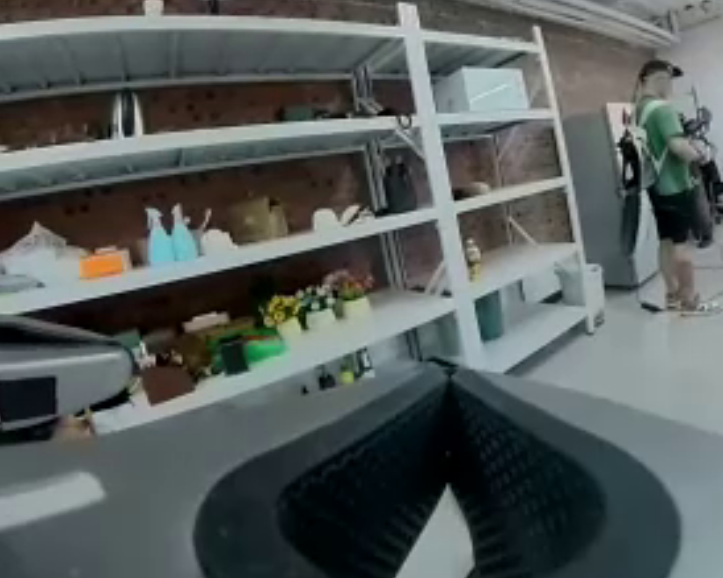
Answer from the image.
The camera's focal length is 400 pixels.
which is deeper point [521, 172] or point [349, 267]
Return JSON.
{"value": "point [521, 172]"}
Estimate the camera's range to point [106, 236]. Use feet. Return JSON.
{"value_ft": 5.7}
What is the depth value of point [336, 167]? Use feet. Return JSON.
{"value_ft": 7.0}
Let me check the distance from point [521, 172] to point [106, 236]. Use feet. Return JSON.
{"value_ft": 8.7}
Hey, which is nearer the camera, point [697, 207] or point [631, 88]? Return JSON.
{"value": "point [697, 207]"}
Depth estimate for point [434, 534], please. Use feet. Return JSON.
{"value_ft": 4.4}
